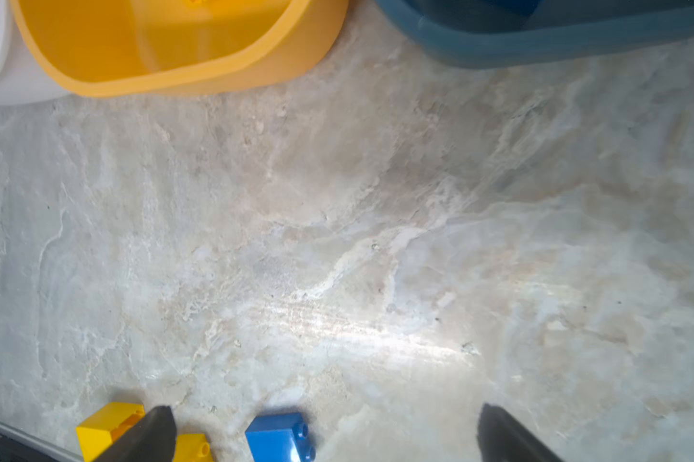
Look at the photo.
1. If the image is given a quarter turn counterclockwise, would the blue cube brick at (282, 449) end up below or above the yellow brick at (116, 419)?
above
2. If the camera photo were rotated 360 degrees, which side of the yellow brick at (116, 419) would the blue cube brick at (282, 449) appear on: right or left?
right
